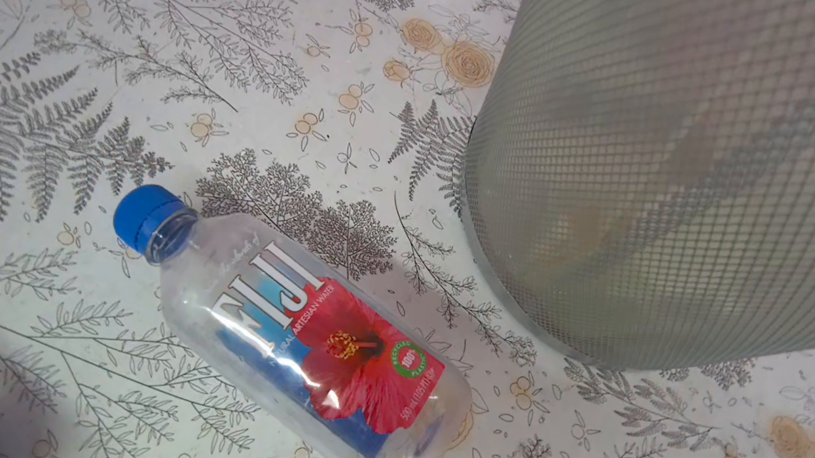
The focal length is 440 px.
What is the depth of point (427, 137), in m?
0.305
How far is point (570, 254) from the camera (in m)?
0.199
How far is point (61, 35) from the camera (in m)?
0.270
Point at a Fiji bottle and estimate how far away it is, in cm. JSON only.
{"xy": [270, 316], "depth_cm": 18.1}
